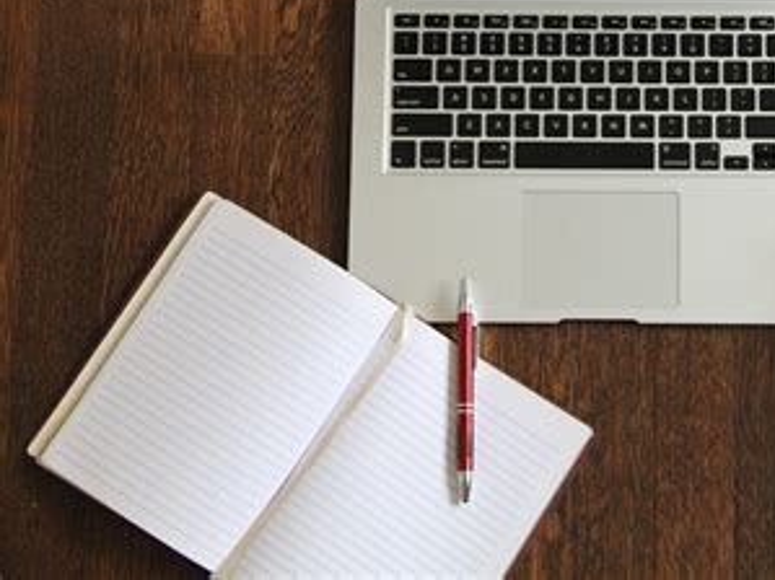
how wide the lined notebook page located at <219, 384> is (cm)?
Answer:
roughly 13.5 cm
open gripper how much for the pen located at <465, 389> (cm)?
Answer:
roughly 1.0 cm
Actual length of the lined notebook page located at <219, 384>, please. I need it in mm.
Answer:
roughly 204 mm
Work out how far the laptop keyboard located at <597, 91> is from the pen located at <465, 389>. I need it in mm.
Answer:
roughly 210 mm
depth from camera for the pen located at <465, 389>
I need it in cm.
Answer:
roughly 144.7 cm
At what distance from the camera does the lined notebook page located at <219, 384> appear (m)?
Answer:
roughly 1.456 m
